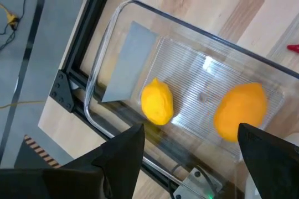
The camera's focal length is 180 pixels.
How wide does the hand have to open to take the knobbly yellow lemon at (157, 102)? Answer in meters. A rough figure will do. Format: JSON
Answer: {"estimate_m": 0.05}
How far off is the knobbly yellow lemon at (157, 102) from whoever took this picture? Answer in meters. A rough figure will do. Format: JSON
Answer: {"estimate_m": 0.26}
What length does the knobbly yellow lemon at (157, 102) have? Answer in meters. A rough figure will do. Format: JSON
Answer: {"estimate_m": 0.07}
